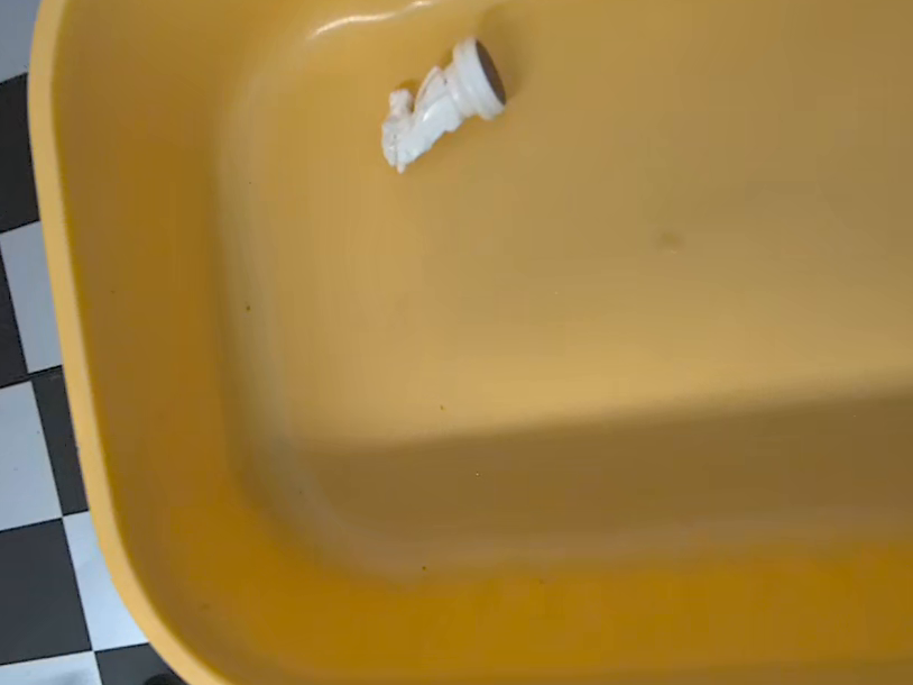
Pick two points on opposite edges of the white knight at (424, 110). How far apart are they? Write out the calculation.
Physical size ~ 3.1 cm
Endpoints: (382, 135), (495, 69)
Apparent size = sqrt((495 - 382)**2 + (135 - 69)**2) = 131 px
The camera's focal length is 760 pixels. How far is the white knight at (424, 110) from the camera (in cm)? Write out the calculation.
Distance = focal length * physical size / apparent size = 760 * 3.1 / 131 = 18.0 cm
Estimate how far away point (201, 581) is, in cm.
16.4
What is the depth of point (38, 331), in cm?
20.3
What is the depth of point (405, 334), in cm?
19.6
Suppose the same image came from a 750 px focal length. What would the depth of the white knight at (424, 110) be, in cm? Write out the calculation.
Distance = focal length * physical size / apparent size = 750 * 3.1 / 131 = 17.7 cm
